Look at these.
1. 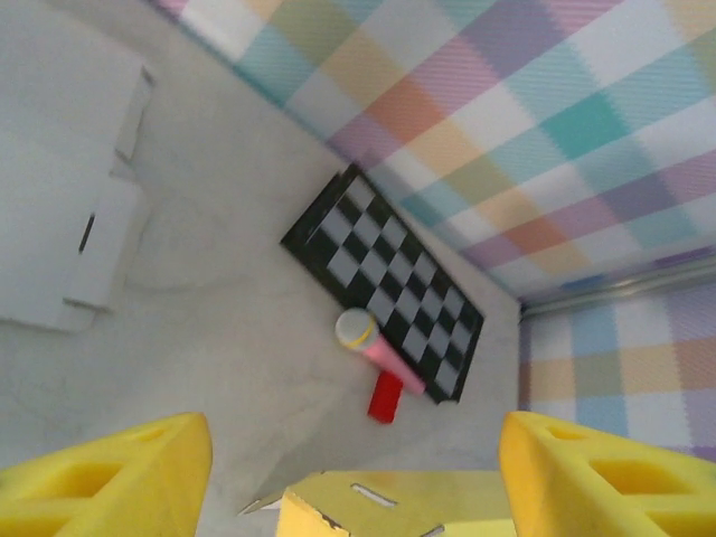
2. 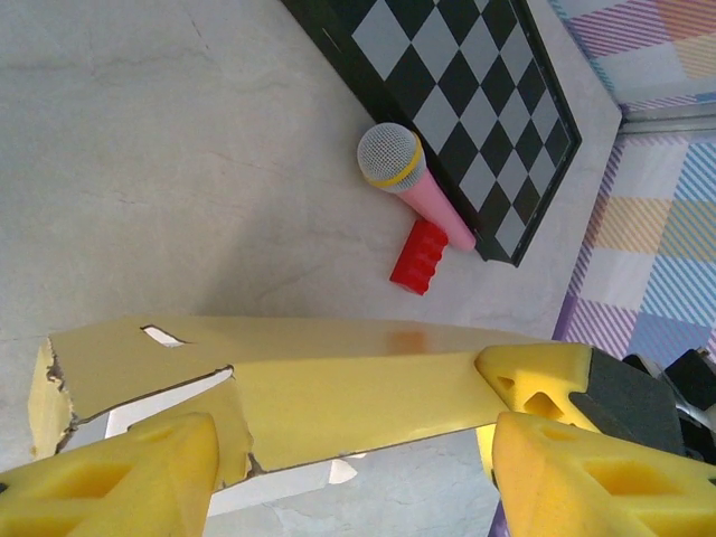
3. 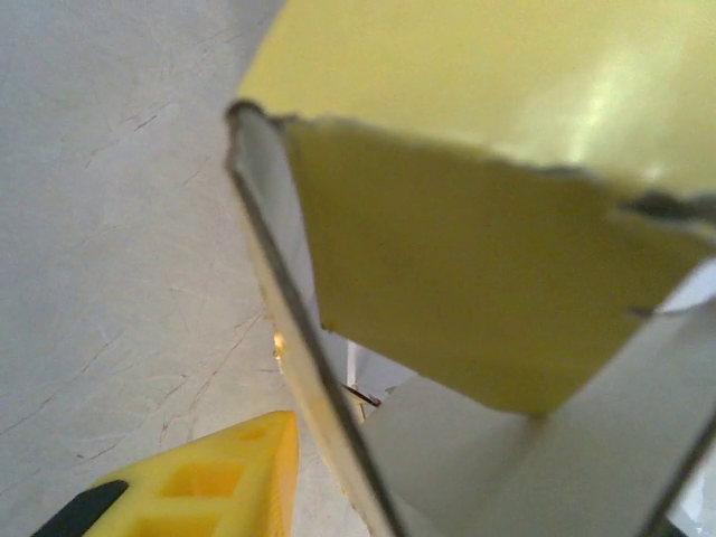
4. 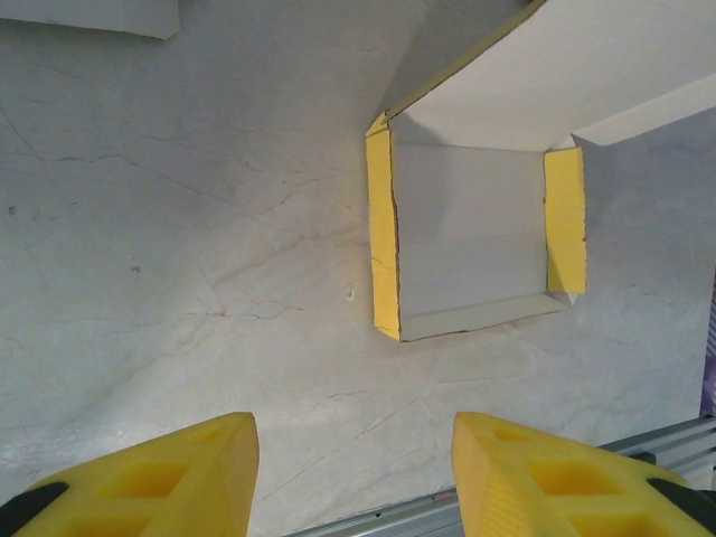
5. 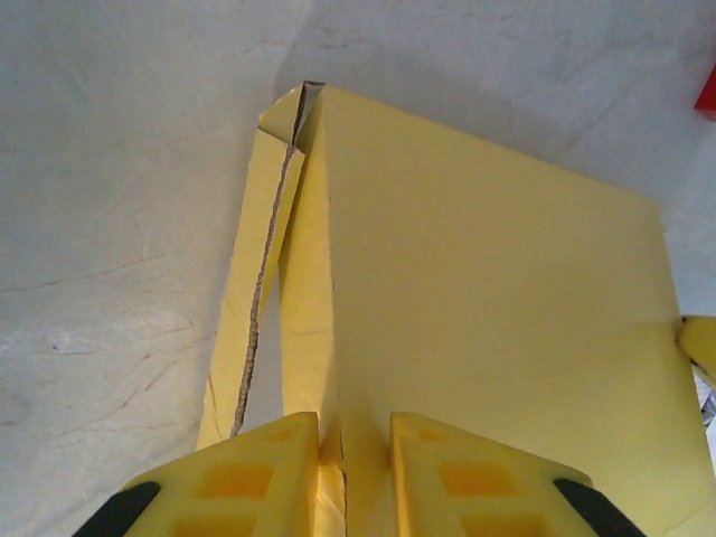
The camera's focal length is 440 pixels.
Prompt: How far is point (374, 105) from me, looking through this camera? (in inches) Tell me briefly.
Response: Close to 4.3in.

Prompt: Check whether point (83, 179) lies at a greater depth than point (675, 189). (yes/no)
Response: no

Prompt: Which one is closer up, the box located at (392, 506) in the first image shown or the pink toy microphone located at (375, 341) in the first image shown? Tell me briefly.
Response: Pretty sure it's the box.

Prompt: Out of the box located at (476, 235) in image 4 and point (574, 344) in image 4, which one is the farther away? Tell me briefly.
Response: Farther: point (574, 344) in image 4

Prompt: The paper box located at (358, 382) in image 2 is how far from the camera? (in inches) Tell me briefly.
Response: Roughly 4.9in.

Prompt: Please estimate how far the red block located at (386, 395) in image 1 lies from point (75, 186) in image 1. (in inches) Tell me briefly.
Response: That's roughly 17.3in.

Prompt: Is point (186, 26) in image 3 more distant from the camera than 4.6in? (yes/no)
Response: yes

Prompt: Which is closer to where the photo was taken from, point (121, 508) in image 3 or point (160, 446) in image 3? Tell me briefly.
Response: Going with point (121, 508) in image 3.

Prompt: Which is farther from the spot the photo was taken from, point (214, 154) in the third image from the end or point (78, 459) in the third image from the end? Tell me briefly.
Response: Point (214, 154) in the third image from the end is further away.

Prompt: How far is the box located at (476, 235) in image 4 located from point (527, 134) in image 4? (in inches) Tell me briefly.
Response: Approximately 3.5in.

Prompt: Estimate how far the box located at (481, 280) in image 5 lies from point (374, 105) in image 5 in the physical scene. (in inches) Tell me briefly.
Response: Around 2.2in, point to point.

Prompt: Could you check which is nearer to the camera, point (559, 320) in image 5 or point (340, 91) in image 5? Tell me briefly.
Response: Point (340, 91) in image 5 is closer to the camera.

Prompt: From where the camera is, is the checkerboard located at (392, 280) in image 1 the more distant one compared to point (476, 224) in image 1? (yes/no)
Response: no

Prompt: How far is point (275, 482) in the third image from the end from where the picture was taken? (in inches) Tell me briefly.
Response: I'd estimate 2.9in.

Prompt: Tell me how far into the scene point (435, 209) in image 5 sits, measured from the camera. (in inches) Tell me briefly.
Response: Around 4.6in.

